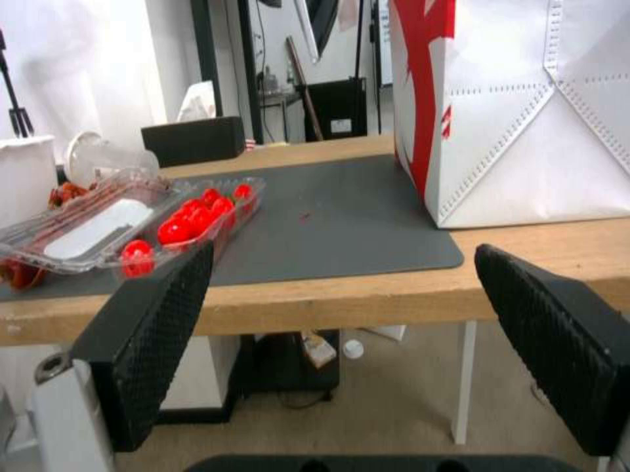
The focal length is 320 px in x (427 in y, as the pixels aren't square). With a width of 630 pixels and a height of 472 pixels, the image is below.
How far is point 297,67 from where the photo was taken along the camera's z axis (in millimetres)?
2598

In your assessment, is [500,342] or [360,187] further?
[500,342]

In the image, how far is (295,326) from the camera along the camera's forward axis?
245mm

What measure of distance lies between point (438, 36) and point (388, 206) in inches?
5.95

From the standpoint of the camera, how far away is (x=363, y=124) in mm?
2736

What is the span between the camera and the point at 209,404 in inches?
45.89

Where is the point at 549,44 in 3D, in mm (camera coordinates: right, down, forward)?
(188, -117, 256)

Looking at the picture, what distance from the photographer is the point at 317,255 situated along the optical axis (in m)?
0.296

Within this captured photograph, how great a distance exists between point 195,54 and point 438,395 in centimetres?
123.9

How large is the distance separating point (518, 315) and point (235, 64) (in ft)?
4.533

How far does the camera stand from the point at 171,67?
0.916 m

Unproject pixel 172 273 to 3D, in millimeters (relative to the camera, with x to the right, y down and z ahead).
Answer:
(-43, 8, 95)

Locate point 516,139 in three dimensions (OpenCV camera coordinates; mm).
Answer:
(173, -63, 275)

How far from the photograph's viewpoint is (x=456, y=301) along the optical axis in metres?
0.225

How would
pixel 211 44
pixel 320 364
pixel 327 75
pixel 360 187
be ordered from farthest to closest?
pixel 327 75 → pixel 320 364 → pixel 211 44 → pixel 360 187

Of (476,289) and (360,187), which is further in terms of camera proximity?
(360,187)

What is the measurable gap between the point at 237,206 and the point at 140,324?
288 mm

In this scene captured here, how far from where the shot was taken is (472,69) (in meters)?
0.266

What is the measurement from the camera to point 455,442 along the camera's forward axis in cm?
102.9

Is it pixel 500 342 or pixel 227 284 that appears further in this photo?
pixel 500 342

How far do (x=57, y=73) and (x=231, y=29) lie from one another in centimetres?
61.1

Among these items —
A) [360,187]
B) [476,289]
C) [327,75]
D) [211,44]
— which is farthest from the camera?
[327,75]

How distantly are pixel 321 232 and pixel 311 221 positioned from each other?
0.037m
